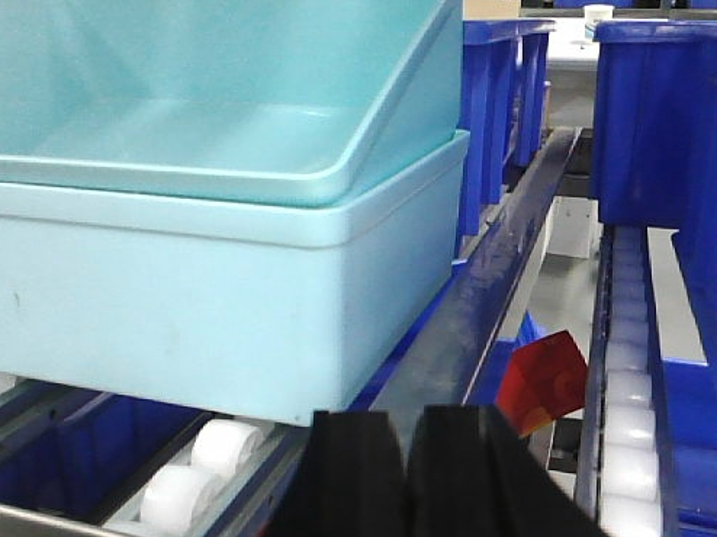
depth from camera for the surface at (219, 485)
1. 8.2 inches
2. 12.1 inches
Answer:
2
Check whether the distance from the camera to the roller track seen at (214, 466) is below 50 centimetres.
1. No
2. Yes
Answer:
2
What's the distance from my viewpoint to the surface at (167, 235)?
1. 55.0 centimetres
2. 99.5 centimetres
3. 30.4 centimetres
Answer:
3
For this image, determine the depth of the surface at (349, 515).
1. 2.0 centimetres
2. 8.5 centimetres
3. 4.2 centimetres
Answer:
2
